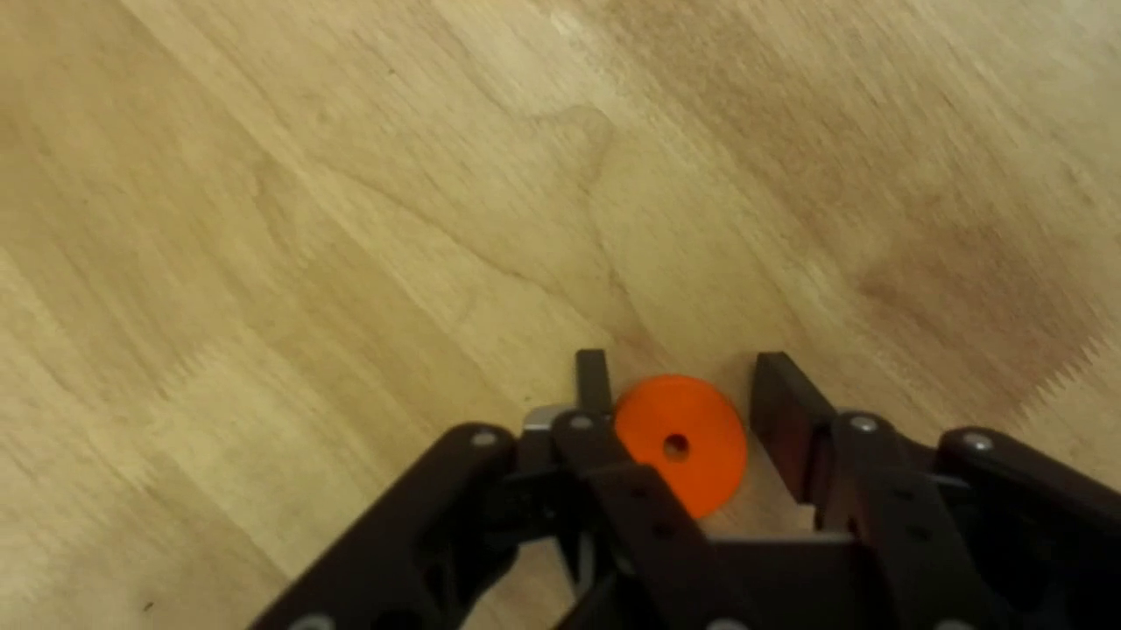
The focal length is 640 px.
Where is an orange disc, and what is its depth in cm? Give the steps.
Position in the image: (679, 427)
Opposite edges: (637, 386), (737, 485)
Size in the image = √((737 - 637)² + (485 - 386)²) = 141 px
Real size ≈ 3.5 cm
Depth = focal length · real size / size in the image = 640 · 3.5 / 141 = 15.9 cm
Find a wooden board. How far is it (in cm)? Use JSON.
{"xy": [360, 199], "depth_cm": 17.1}
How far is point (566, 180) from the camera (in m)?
0.171
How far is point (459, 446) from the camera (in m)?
0.116
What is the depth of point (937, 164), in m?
0.171
